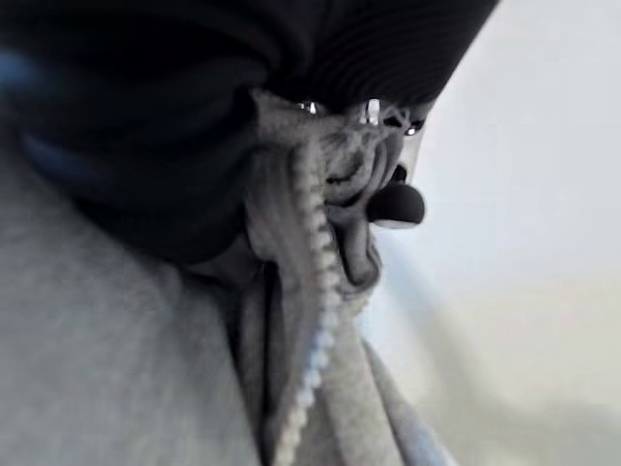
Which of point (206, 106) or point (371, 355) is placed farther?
point (371, 355)

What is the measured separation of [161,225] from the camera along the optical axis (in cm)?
6.7

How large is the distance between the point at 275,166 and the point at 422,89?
0.144 ft

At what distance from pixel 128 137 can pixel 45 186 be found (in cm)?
1.9

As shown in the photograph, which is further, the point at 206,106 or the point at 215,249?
the point at 215,249

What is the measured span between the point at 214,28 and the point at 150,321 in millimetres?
54

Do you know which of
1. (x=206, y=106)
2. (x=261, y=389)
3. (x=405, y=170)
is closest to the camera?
(x=206, y=106)

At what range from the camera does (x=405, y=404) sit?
0.310 feet

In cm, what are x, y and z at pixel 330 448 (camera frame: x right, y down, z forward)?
(0.9, 5.2, 8.0)

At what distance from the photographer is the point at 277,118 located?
74 mm

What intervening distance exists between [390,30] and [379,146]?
4.3 cm

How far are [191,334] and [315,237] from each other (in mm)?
36

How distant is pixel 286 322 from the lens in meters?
0.075

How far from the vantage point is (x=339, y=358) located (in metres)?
0.084

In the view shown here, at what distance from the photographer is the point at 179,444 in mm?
57

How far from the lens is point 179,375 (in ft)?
0.205

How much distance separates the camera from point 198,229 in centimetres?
7.1

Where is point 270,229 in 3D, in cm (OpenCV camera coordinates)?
(-0.6, -0.4, 7.4)

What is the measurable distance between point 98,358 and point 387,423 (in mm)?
74

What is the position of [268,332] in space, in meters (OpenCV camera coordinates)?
(-0.007, 0.022, 0.080)

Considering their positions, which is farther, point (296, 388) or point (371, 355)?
point (371, 355)

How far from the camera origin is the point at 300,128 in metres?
0.076

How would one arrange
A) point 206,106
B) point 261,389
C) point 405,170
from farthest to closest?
point 405,170, point 261,389, point 206,106
